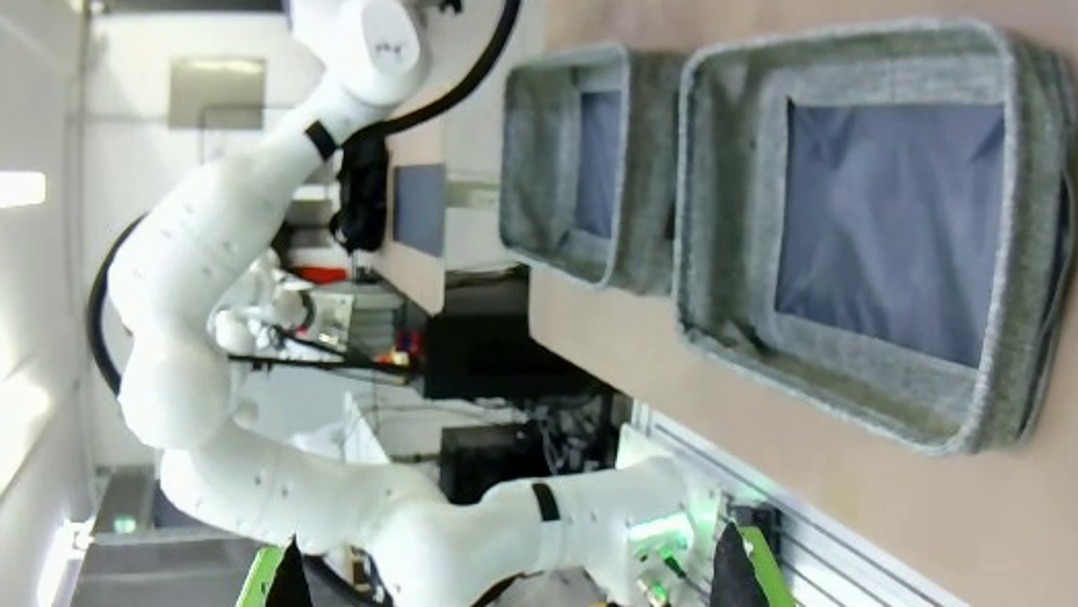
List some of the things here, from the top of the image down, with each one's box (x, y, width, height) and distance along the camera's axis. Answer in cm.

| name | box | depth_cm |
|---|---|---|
| gray fabric bin | [675, 21, 401, 434] | 43.7 |
| gray fabric bin | [500, 45, 183, 249] | 84.2 |

